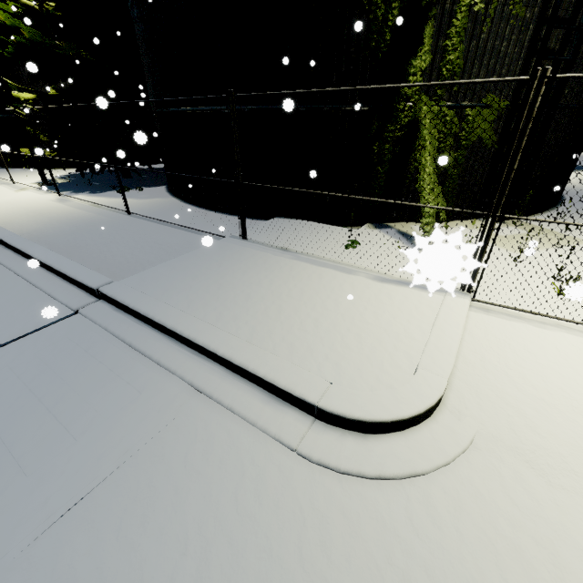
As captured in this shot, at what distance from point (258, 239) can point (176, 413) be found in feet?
15.4

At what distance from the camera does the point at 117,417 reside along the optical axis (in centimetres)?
314

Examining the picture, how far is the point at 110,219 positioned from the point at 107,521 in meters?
8.97

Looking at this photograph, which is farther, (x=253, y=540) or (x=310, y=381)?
(x=310, y=381)

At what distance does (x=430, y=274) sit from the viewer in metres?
0.63

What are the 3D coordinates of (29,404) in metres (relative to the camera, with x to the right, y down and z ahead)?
(-2.95, 1.28, 3.29)

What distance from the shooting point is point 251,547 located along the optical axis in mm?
2180

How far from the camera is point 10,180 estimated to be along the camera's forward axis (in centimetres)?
1460

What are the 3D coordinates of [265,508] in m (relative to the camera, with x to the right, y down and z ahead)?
(-0.21, 1.79, 2.40)

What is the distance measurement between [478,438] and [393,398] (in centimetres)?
89

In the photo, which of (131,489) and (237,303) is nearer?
(131,489)

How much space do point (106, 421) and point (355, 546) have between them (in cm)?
267

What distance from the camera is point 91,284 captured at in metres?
5.10

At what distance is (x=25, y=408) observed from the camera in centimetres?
325

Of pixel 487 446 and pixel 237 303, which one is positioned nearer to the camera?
pixel 487 446

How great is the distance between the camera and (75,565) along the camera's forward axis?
2.10 m

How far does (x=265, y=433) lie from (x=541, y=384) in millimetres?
3187

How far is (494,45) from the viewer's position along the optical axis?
20.7ft

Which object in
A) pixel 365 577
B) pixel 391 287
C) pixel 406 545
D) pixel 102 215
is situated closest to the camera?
pixel 365 577

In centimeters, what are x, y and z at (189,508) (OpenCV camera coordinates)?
(-84, 178, 239)

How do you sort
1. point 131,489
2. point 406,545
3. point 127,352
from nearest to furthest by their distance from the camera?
point 406,545
point 131,489
point 127,352

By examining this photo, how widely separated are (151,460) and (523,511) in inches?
127

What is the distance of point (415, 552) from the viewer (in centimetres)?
215
